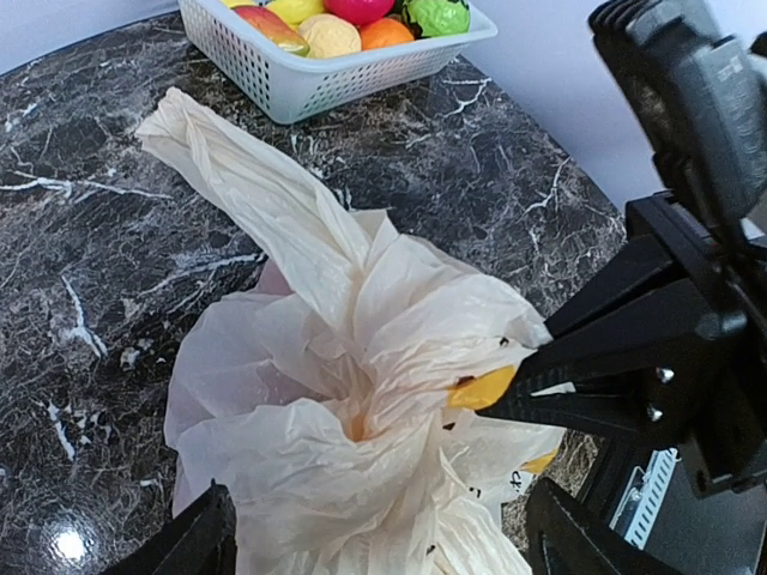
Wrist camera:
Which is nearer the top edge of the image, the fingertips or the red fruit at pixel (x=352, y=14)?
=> The red fruit at pixel (x=352, y=14) is nearer the top of the image than the fingertips.
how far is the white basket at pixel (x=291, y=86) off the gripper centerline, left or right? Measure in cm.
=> It comes to 7.0 cm left.
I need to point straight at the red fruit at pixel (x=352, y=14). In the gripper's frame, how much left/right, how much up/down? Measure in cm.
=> It's 2.6 cm left and 20.0 cm up in the gripper's frame.
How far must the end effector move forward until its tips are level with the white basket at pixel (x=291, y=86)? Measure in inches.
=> Around 11.0 in forward.
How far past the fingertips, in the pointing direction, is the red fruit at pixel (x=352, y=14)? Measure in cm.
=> 38.1 cm from the fingertips.
